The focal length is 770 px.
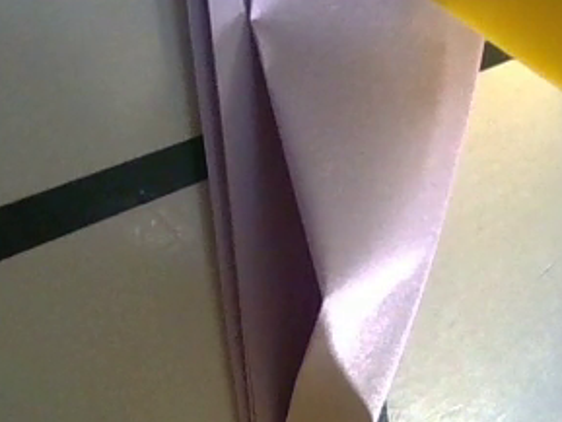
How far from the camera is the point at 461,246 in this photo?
93 mm

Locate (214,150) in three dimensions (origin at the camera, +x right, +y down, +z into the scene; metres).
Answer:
(-0.005, -0.005, 0.067)

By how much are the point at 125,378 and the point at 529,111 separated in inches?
2.28

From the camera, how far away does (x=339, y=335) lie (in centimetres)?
8.2

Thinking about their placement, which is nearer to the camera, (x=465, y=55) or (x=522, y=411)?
(x=465, y=55)

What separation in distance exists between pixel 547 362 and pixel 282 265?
0.059 meters

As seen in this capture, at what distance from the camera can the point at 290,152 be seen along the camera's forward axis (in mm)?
71

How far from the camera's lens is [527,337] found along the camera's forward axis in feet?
0.356

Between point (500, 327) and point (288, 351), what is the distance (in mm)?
38

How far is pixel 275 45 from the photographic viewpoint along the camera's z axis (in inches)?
2.66

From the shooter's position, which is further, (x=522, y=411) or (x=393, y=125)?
(x=522, y=411)

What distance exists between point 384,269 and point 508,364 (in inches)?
1.42

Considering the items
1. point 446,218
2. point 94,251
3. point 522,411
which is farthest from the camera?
point 522,411

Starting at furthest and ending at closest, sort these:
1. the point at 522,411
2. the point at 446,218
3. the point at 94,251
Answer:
the point at 522,411
the point at 446,218
the point at 94,251

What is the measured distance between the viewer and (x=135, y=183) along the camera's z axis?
0.064m

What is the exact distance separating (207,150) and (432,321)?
0.041 meters

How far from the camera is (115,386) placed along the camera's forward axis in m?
0.068

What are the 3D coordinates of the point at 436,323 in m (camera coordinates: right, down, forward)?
(0.019, 0.014, 0.094)

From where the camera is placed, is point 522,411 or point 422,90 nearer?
point 422,90

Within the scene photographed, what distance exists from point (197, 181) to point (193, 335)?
0.048 feet

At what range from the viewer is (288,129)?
7.0 centimetres

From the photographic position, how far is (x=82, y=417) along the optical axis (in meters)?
0.067

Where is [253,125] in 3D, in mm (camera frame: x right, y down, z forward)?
(-2, -7, 68)
